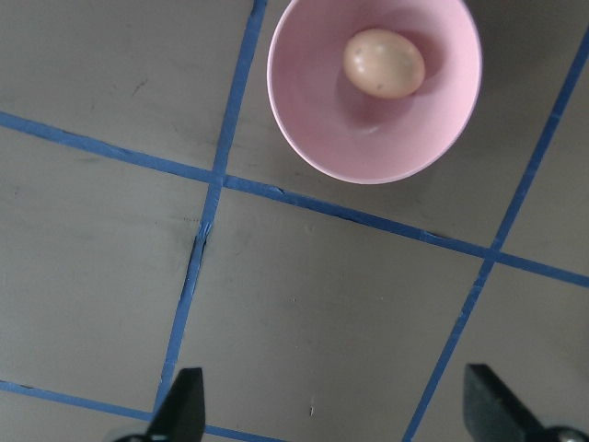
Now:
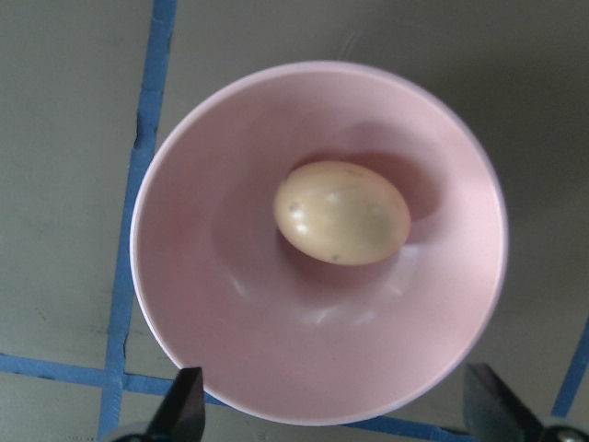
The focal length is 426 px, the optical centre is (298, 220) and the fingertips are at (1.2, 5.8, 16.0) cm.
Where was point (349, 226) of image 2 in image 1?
[389, 65]
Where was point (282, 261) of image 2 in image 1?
[338, 102]
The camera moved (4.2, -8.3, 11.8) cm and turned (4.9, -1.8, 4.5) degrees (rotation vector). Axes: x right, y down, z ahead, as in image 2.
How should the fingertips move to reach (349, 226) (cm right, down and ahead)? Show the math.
In image 1: (389, 65)
Lens distortion: small
Without the rotation = (389, 65) rotated by (-4.9, 1.8, -4.5) degrees = (390, 97)
Disparity in y = 97 − 226 = -129 px
Pixels from centre = 97 − 220 = -123 px
Depth = (focal length × move down − pixels from centre × move ahead) / disparity = (426 × (-8.3) − (-123) × 11.8) / (-129) = (-3535.8 − (-1451.4)) / (-129) = -2084.4 / (-129) = 16.2 cm
Right of the camera = (x − centre x) × depth / focal length = (349 − 298) × 16.2 / 426 = 1.9 cm
Down from the camera = (y − centre y) × depth / focal length = (226 − 220) × 16.2 / 426 = 0.2 cm
From the fingertips = (right, down, depth) − fingertips = (1.9, 0.2, 16.2) − (1.2, 5.8, 16.0) = (0.7, -5.6, 0.2) cm
Is that point where the fingertips would close? no
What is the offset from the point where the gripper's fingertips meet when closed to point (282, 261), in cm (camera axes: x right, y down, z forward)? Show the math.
In image 1: (338, 102)
Lens distortion: small
Without the rotation = (338, 102) rotated by (-4.9, 1.8, -4.5) degrees = (343, 137)
Disparity in y = 137 − 261 = -124 px
Pixels from centre = 137 − 220 = -83 px
Depth = (focal length × move down − pixels from centre × move ahead) / disparity = (426 × (-8.3) − (-83) × 11.8) / (-124) = (-3535.8 − (-979.4)) / (-124) = -2556.4 / (-124) = 20.6 cm
Right of the camera = (x − centre x) × depth / focal length = (282 − 298) × 20.6 / 426 = -0.8 cm
Down from the camera = (y − centre y) × depth / focal length = (261 − 220) × 20.6 / 426 = 2.0 cm
From the fingertips = (right, down, depth) − fingertips = (-0.8, 2.0, 20.6) − (1.2, 5.8, 16.0) = (-2.0, -3.8, 4.6) cm
Is that point where the fingertips would close? no
